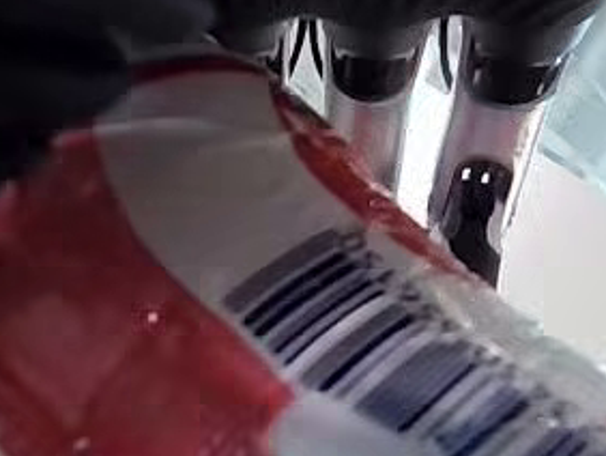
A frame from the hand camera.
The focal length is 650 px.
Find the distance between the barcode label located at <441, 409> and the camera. approx. 6.9 centimeters
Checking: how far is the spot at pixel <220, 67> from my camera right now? approx. 9.3 centimeters
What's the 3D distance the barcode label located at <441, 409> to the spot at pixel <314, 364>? approx. 1.5 centimeters
